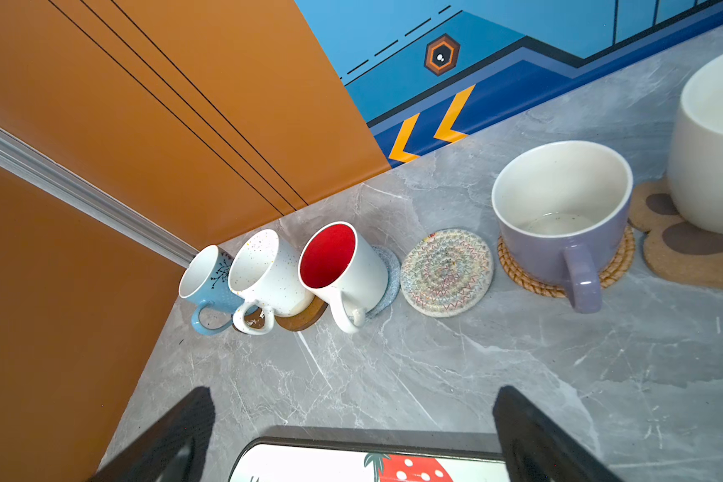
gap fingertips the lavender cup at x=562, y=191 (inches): 10.2
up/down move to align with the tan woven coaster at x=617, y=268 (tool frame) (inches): down: 1.5
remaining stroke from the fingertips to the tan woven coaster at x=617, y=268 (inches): 5.4
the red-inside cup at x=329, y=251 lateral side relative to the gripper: left
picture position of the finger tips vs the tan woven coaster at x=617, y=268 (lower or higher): lower
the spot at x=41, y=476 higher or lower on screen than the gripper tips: lower
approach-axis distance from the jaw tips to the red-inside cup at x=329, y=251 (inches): 9.8
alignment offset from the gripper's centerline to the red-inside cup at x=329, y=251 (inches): left: 1.2, down: 3.3
